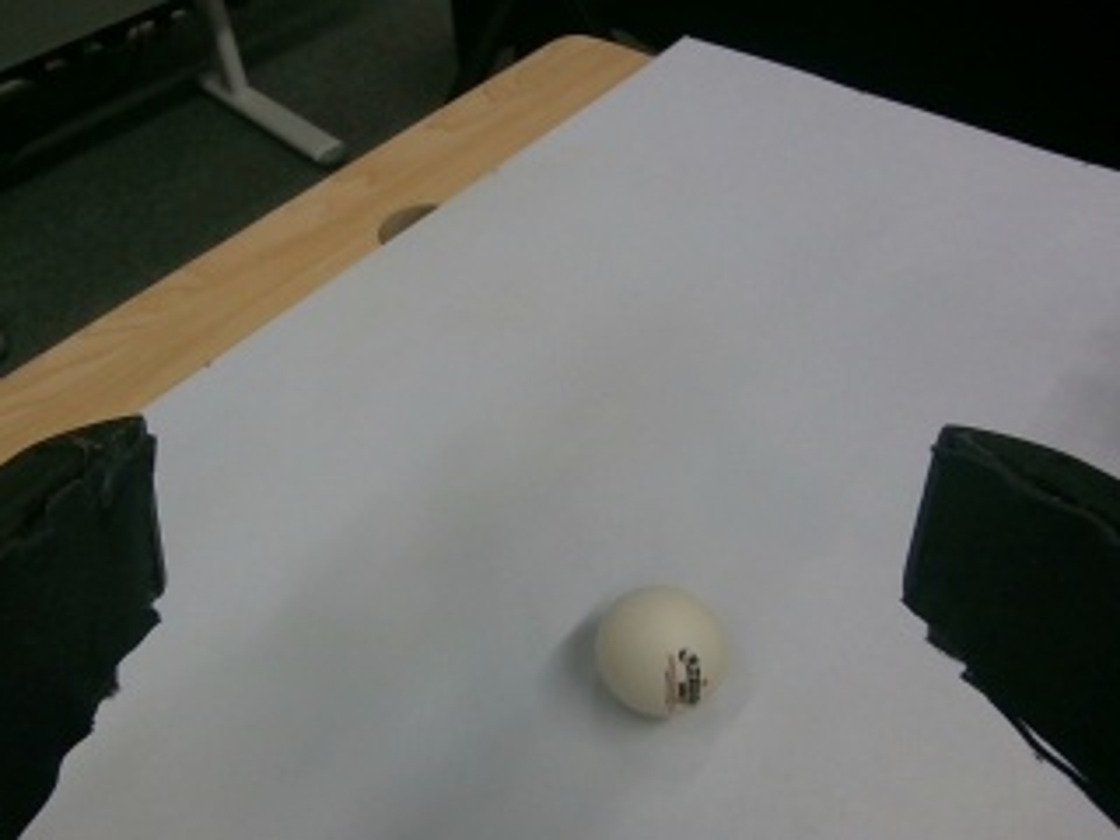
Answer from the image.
- What's the grasp width for the ball?
1) 3.6 cm
2) 2.1 cm
- 1
- Give the depth of the ball relative to the camera.
1) 22.4 cm
2) 45.1 cm
- 1
